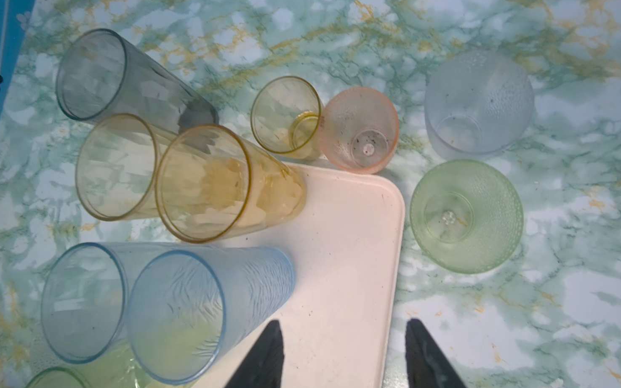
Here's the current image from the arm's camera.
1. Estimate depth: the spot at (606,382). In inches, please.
9.1 inches
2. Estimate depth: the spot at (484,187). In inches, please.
7.5 inches
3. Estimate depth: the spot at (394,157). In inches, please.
12.2 inches
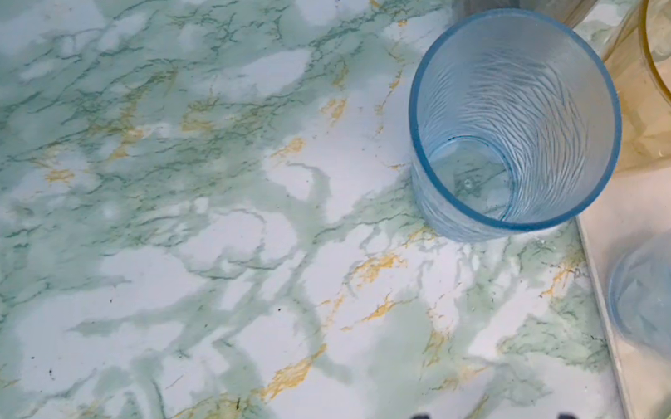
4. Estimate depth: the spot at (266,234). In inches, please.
13.5 inches
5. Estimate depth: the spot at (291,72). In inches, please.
14.0 inches
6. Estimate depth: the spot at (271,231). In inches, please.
13.5 inches
